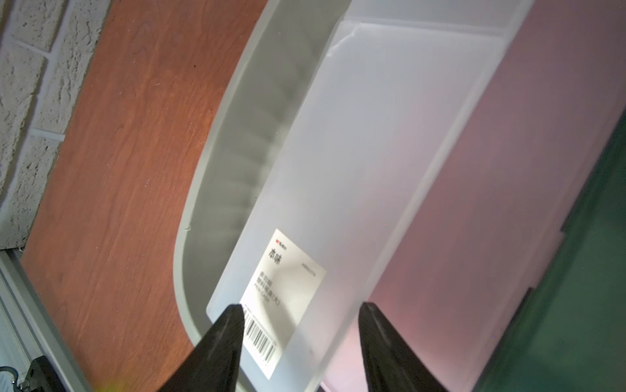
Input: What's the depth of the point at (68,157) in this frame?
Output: Approx. 304 mm.
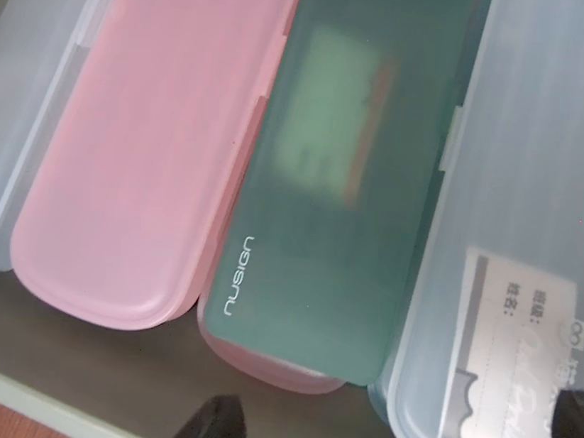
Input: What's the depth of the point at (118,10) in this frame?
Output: Approx. 223 mm.
